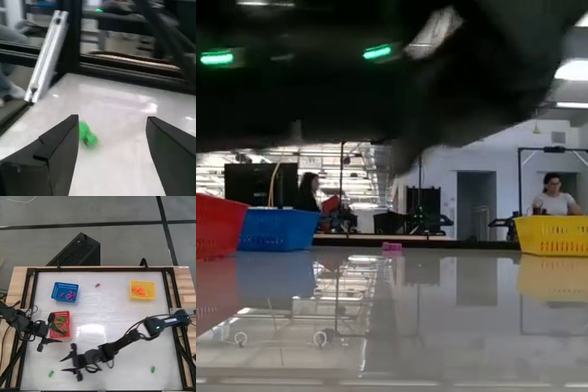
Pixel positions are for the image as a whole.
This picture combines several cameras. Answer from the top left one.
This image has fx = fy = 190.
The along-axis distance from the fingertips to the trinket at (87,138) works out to 76 mm.
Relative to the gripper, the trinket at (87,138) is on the left.
